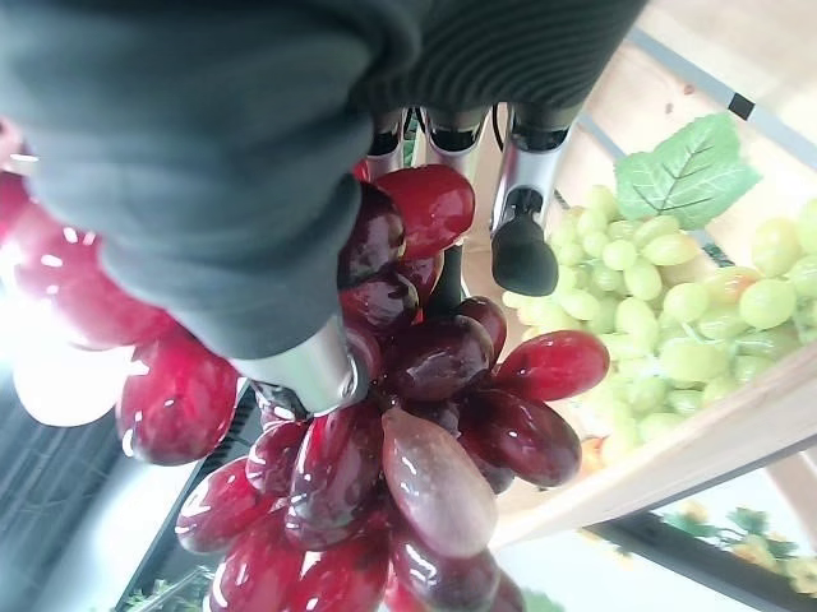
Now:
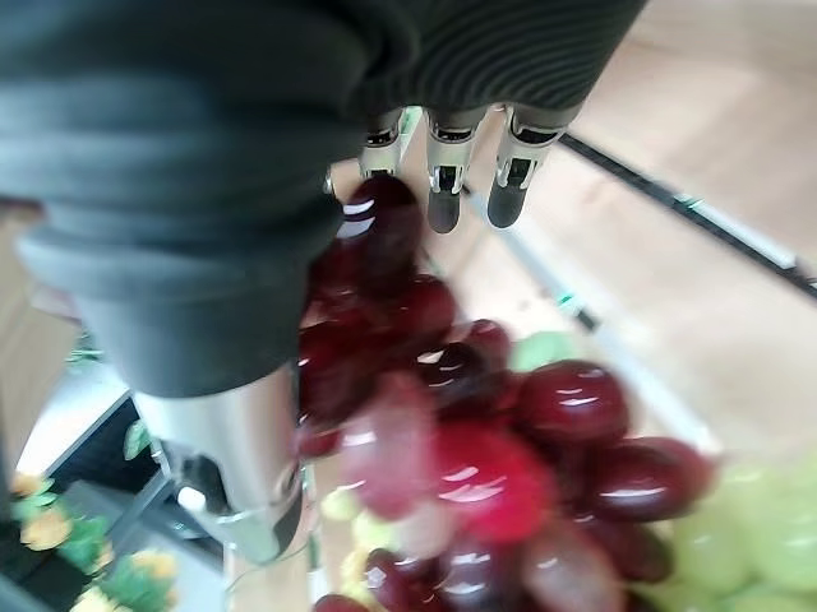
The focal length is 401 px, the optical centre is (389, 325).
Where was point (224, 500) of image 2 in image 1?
on the gripper
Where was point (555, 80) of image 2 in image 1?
on the gripper
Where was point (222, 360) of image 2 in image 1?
on the gripper
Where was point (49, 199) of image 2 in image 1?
on the gripper
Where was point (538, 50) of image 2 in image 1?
on the gripper
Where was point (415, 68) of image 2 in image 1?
on the gripper
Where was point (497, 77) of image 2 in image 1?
on the gripper
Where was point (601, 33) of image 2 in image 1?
on the gripper
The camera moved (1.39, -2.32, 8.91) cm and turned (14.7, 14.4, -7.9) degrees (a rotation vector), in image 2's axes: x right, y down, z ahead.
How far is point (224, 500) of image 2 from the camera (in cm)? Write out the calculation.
Match in image 1: it moves with the camera, so can't triangulate
Depth by eye ≈ 8.4 cm
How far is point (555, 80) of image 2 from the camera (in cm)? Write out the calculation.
Match in image 1: it moves with the camera, so can't triangulate
Depth by eye ≈ 7.7 cm
